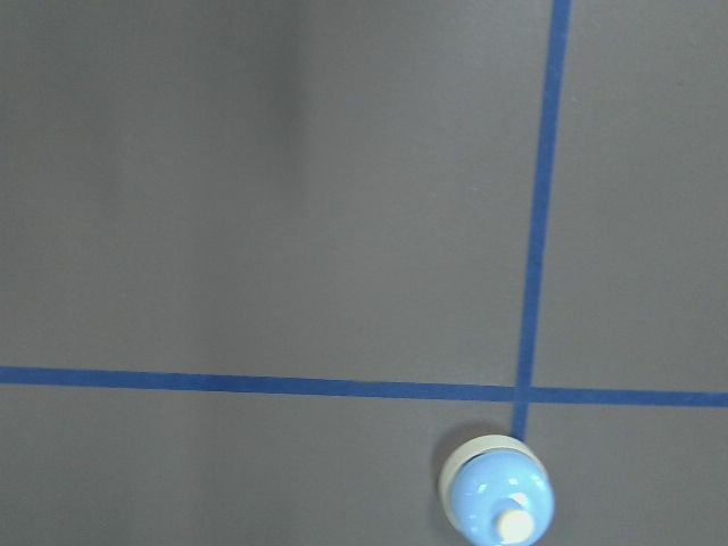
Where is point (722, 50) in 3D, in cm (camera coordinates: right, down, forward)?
(20.1, -12.6, 29.3)

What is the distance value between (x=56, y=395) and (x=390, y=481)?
0.200 meters

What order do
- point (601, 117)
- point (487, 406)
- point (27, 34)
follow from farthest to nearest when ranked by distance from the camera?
point (487, 406)
point (601, 117)
point (27, 34)

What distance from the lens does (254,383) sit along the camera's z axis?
0.304m

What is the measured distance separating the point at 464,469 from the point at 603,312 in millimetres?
124

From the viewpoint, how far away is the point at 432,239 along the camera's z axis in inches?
11.74

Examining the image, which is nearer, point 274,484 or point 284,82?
point 284,82

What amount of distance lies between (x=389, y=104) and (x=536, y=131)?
0.273ft

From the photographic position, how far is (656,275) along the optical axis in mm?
314

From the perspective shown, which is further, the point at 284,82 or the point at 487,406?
the point at 487,406

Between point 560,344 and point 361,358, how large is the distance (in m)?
0.120

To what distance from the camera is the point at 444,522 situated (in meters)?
0.333

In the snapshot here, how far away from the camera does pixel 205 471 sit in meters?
0.311

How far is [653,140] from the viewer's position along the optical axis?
29.9cm

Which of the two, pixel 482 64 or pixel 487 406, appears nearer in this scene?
pixel 482 64

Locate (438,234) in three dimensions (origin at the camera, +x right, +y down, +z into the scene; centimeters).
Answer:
(4.2, -2.3, 29.8)

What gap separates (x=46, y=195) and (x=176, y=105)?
8.3cm

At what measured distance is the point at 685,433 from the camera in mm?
336

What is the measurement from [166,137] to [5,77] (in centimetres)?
8.2

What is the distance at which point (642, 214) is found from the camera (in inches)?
12.07

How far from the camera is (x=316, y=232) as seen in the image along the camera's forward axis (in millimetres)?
292

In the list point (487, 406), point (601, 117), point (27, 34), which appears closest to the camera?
point (27, 34)

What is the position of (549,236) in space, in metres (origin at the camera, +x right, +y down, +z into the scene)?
(0.107, -0.023, 0.303)
